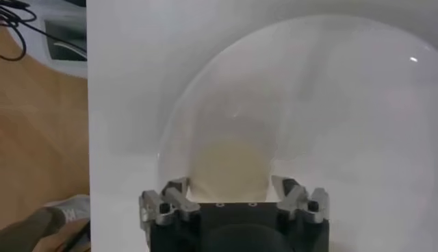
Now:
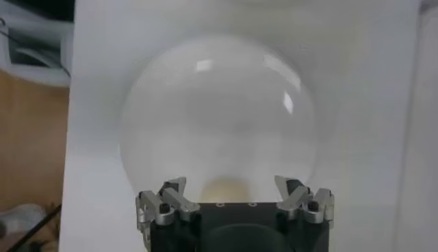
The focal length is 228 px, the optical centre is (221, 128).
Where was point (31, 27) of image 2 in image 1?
[66, 17]
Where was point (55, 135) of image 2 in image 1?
hidden
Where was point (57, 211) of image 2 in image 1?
hidden
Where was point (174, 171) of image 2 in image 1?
hidden
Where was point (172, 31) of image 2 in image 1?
[233, 13]
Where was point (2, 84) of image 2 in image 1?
[50, 78]
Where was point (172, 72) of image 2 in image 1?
[235, 83]
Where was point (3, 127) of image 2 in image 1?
[54, 120]
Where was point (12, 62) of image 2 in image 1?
[53, 58]
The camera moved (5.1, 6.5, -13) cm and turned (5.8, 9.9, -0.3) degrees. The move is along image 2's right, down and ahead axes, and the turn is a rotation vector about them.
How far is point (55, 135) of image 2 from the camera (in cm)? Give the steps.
Same point in image 1: hidden, so can't triangulate
Estimated depth: about 105.0 cm
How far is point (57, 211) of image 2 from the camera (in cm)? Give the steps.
Same point in image 1: hidden, so can't triangulate
Estimated depth: about 87.8 cm
